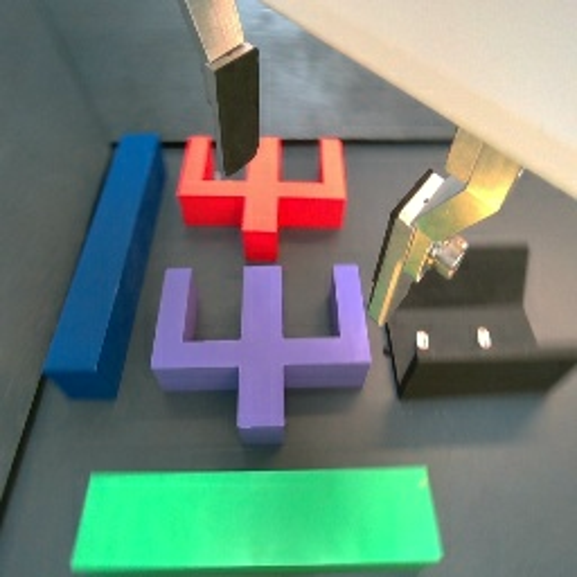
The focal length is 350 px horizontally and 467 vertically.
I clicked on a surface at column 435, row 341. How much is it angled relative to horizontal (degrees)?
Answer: 1
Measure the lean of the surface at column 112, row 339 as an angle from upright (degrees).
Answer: 0
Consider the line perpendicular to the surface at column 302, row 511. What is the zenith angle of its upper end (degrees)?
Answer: 0
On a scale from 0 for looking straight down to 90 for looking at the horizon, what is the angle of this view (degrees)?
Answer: 37
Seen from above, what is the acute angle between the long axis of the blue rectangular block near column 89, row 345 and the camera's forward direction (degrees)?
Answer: 2
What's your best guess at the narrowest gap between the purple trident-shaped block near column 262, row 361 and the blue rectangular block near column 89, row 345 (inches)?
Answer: 1.2
